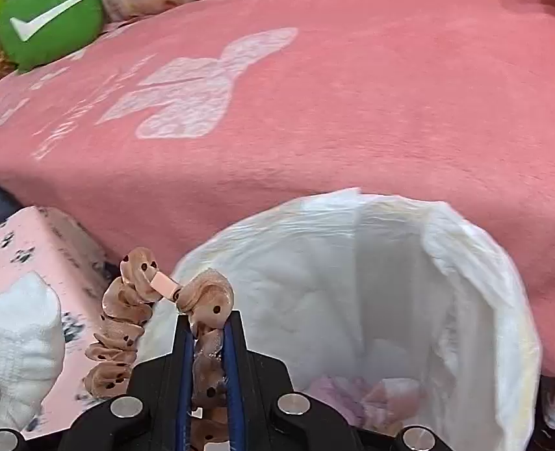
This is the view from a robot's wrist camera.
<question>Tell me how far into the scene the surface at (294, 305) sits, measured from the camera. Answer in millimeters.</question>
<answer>About 359 mm</answer>
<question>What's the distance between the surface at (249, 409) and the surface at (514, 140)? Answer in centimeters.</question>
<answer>About 28.2 cm</answer>
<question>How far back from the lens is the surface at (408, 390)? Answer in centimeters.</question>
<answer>About 37.5 cm</answer>
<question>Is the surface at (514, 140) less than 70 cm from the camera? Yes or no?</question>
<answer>Yes</answer>
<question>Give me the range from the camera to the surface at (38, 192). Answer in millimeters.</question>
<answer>About 546 mm</answer>
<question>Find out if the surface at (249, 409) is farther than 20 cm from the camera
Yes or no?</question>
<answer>No</answer>
